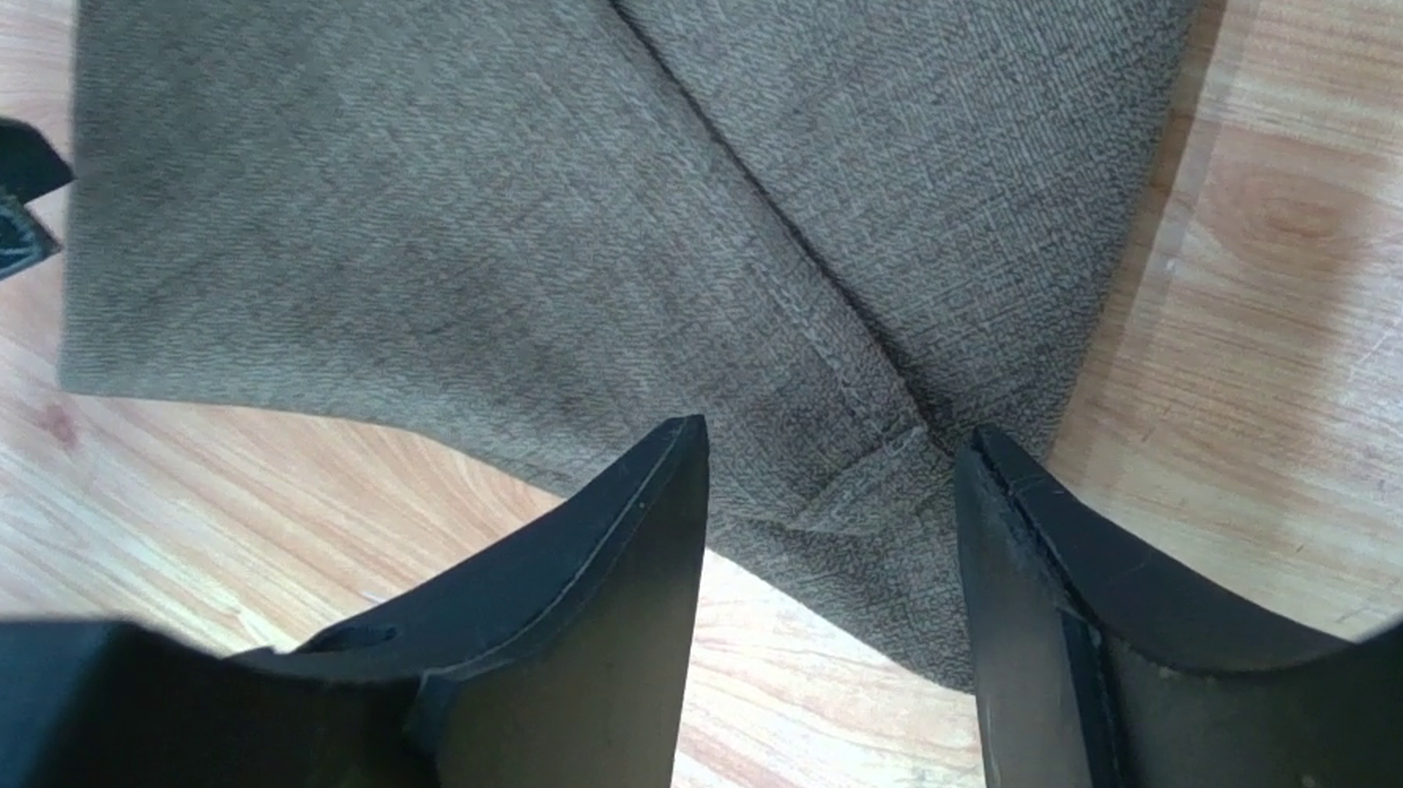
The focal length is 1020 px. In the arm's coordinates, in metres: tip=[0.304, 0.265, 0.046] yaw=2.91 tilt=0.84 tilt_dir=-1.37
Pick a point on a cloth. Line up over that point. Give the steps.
Cloth: pixel (623, 92)
Where the gripper would land: (876, 418)
Offset right in the picture ≈ -0.050 m
Offset up in the picture ≈ 0.054 m
Picture right, in the arm's axes = (cos(yaw), sin(yaw)) = (cos(2.91), sin(2.91)) = (-0.973, 0.230)
Picture up, in the arm's axes = (-sin(yaw), cos(yaw)) = (-0.230, -0.973)
Move = offset right × picture right + offset up × picture up = -0.050 × (-0.973, 0.230) + 0.054 × (-0.230, -0.973) = (0.036, -0.064) m
Target = tip + move = (0.304, 0.265) + (0.036, -0.064) = (0.340, 0.201) m
Distance to move = √(0.036² + (-0.064)²) = 0.073 m
Lined up to begin with (within 0.02 m)? 0.073 ≥ 0.02, so no
